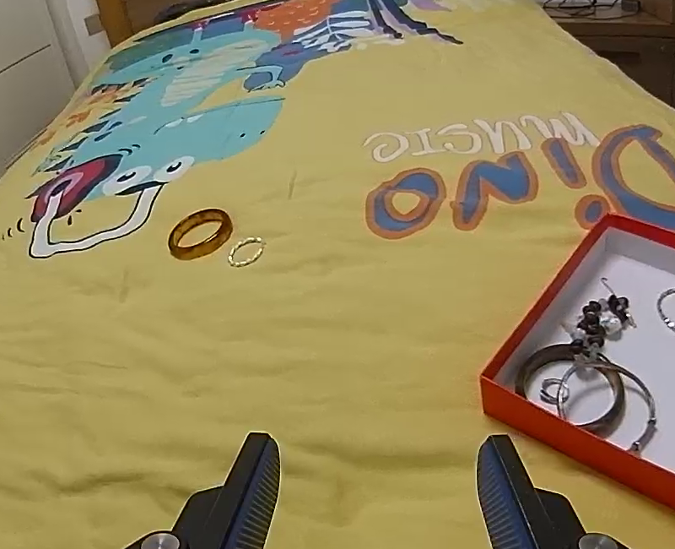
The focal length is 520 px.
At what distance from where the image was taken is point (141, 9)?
174.9 cm

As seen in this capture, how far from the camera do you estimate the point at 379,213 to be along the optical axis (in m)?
0.52

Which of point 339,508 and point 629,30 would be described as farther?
point 629,30

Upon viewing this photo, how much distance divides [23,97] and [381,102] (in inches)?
61.92

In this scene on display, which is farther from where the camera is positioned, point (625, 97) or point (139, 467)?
point (625, 97)

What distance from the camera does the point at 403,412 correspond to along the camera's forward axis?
334 millimetres

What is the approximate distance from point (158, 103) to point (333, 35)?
18.52 inches

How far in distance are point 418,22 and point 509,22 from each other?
0.22 metres

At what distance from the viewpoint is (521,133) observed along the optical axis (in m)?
0.60

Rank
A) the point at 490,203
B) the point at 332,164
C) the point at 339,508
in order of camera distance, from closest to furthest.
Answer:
the point at 339,508, the point at 490,203, the point at 332,164

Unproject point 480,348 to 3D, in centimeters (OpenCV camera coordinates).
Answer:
(10.3, 5.3, 36.2)

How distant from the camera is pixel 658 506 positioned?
23.3cm

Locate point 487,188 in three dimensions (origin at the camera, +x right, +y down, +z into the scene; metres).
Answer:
(0.151, -0.089, 0.511)

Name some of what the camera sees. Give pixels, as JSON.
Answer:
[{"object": "bangle", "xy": [199, 233]}, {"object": "red box", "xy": [569, 413]}, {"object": "ring", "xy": [245, 250]}]

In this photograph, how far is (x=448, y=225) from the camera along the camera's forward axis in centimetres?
48.1

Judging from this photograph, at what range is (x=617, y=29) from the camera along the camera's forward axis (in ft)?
4.52

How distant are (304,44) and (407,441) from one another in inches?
44.69

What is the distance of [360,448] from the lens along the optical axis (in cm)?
32.0
